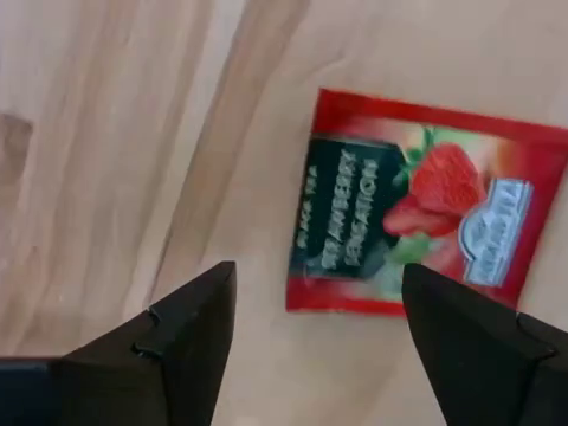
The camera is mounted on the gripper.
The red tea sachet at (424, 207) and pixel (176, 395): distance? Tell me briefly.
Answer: About 8.2 centimeters.
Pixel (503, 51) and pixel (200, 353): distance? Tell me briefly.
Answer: About 10.7 centimeters.
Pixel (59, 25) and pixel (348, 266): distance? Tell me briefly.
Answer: About 10.2 centimeters.
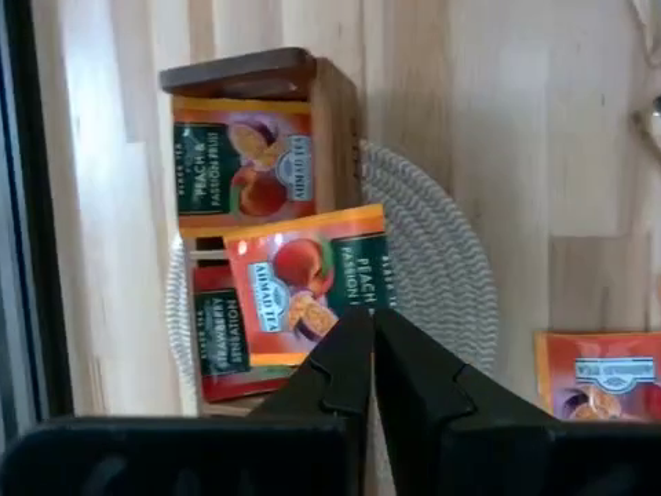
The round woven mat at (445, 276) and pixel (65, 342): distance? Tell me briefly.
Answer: About 27.4 centimeters.
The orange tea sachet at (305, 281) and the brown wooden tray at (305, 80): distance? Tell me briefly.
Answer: About 8.7 centimeters.
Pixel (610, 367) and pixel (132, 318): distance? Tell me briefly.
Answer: About 28.3 centimeters.
